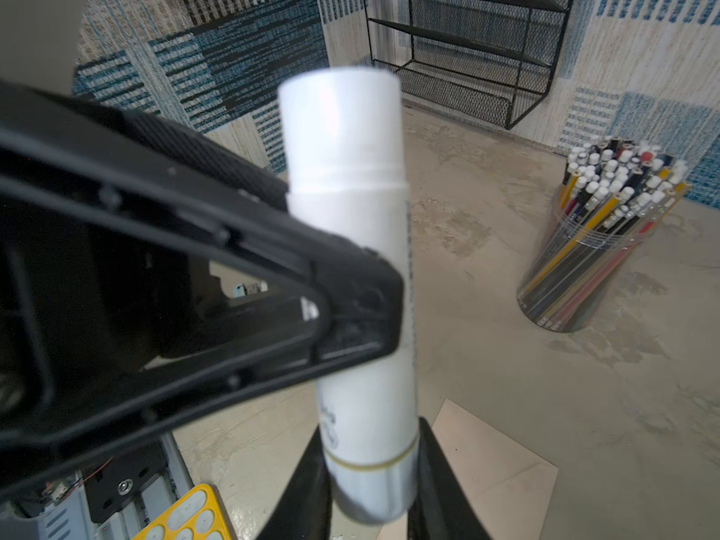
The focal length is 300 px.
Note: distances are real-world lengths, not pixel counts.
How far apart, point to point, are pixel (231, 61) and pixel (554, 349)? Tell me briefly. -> Around 66.5 cm.
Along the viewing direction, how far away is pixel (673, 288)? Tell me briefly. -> It's roughly 35.8 cm from the lens.
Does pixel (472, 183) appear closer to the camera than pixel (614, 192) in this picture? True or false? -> false
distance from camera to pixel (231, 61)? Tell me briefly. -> About 55.5 cm.
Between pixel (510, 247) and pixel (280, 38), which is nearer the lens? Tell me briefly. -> Pixel (510, 247).
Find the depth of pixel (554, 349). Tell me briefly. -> The depth is 33.8 cm.
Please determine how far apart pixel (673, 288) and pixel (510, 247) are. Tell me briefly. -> Looks like 19.1 cm.
